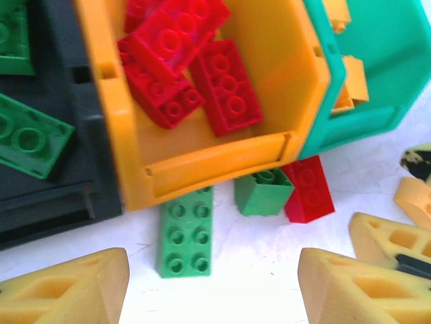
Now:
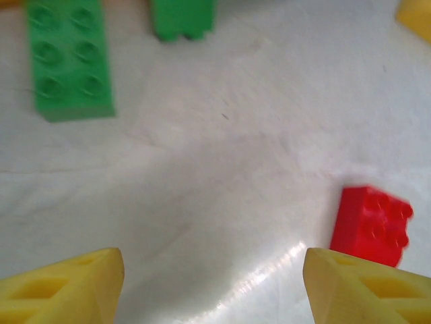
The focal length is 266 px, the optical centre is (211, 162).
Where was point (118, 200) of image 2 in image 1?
out of view
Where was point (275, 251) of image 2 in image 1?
out of view
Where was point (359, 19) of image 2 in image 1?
[370, 199]
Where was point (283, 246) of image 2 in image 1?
out of view
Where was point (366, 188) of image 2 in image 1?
out of view
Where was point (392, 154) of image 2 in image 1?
hidden
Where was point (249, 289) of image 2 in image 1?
out of view
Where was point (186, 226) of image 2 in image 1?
out of view
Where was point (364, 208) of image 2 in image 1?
out of view
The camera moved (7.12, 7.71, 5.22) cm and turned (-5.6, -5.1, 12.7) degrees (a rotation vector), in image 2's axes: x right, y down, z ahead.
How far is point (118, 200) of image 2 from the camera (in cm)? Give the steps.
Match in image 1: out of view, so can't triangulate
Depth by eye ≈ 12.9 cm
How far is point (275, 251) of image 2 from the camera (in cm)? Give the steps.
Match in image 1: out of view, so can't triangulate
Depth by eye ≈ 14.5 cm
